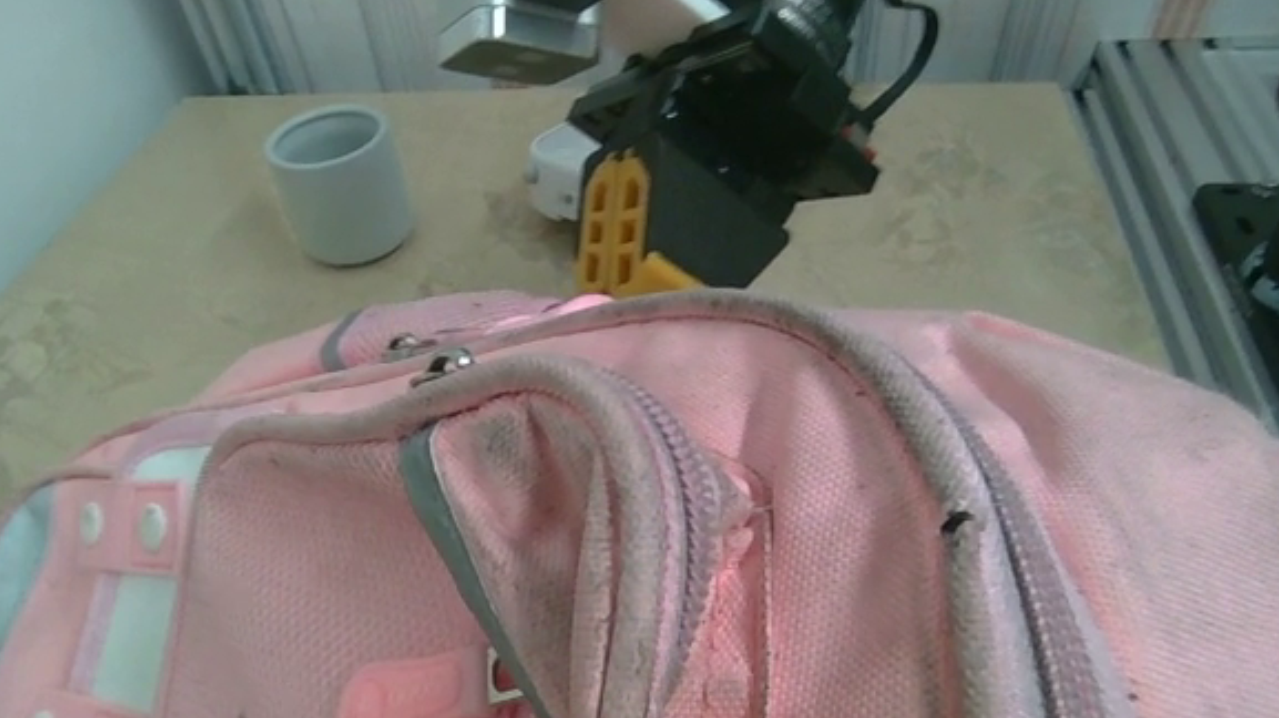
Estimate the cup at x=338, y=178's real width, not how big it looks in the image.
1) 4 cm
2) 13 cm
3) 23 cm
4) 8 cm
4) 8 cm
Is it the cup at x=338, y=178 or the backpack at x=825, y=603 that's closer to the camera?
1) the backpack
2) the cup
1) the backpack
